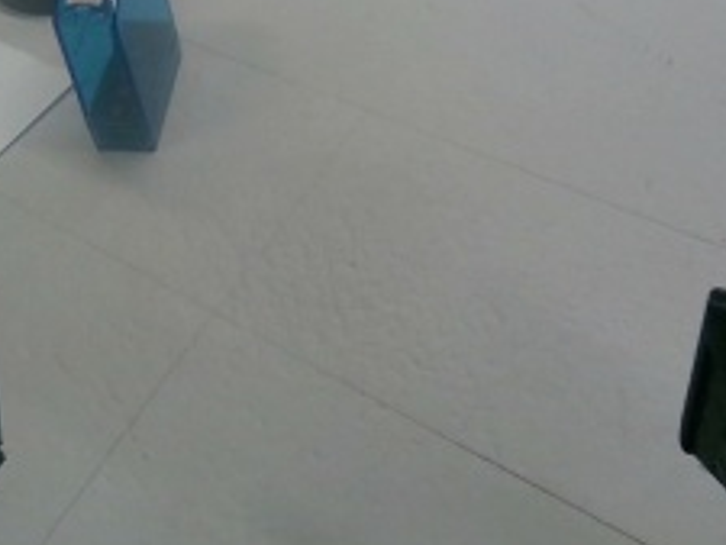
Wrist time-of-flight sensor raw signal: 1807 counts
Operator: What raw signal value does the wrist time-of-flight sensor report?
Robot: 1807 counts
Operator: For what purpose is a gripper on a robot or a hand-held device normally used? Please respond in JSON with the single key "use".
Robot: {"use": "grasping and holding objects"}
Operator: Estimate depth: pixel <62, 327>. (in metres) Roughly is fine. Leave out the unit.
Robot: 0.20
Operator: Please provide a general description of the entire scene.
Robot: The photo shows a pale, lightly textured surface crossed by thin straight seams. A translucent blue, angular object is located near the top left, beside part of a flat white item at the left edge. A dark object, probably part of the gripper, intrudes at the right edge, and most of the surface is otherwise empty.
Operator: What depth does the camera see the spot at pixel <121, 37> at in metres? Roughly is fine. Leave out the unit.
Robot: 0.19
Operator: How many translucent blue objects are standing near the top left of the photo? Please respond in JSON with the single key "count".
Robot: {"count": 1}
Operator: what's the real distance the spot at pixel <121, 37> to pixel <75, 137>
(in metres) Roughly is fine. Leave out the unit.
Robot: 0.06
